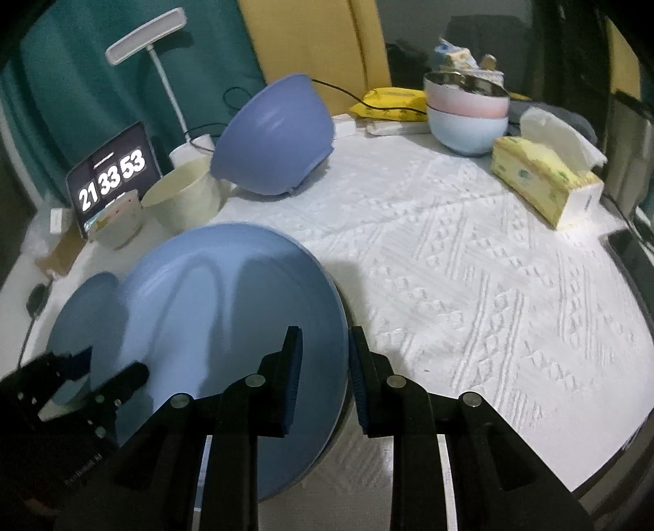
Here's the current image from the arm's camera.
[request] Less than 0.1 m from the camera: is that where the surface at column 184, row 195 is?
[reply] no
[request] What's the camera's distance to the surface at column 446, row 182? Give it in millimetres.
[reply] approximately 249 mm
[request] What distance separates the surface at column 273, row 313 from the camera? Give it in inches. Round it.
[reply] approximately 6 in
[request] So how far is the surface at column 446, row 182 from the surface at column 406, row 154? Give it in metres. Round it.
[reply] approximately 0.09 m
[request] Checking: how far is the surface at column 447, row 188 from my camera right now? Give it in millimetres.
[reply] approximately 241 mm
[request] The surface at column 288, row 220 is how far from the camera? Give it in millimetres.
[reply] approximately 263 mm
